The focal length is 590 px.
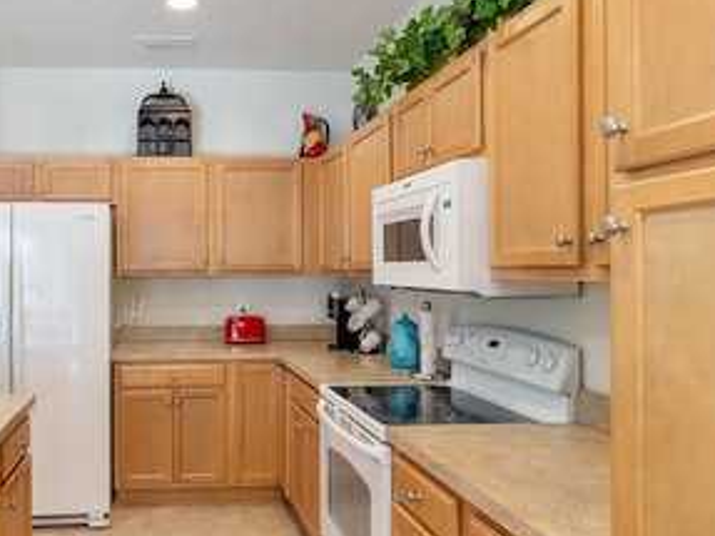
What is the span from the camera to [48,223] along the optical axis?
279 cm

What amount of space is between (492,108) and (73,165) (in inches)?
97.5

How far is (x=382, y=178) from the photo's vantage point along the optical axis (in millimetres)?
2756

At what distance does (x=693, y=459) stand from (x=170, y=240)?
9.97ft

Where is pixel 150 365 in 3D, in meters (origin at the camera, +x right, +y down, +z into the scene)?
(-1.19, 0.56, 3.12)

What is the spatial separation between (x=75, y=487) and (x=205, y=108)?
250 cm

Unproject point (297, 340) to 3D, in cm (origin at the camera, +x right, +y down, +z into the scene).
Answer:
(-46, 49, 397)

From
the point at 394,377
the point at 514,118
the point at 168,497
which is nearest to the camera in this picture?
the point at 514,118

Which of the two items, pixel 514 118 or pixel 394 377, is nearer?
pixel 514 118

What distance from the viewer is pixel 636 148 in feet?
3.36

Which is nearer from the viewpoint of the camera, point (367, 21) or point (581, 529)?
point (581, 529)

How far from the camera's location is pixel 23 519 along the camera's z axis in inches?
72.4

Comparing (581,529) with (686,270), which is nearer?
(686,270)

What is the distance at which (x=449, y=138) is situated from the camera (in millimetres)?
2168

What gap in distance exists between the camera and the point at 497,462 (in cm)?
157

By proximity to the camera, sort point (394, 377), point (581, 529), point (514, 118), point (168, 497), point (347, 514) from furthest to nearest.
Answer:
1. point (168, 497)
2. point (394, 377)
3. point (347, 514)
4. point (514, 118)
5. point (581, 529)

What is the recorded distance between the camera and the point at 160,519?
303cm

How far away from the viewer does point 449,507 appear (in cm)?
153

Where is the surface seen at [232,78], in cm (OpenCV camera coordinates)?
(-88, -127, 388)

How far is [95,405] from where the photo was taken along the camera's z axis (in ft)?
9.47

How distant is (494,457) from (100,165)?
2.78 metres

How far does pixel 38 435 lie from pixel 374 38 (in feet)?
9.57

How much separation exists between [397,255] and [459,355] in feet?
1.53
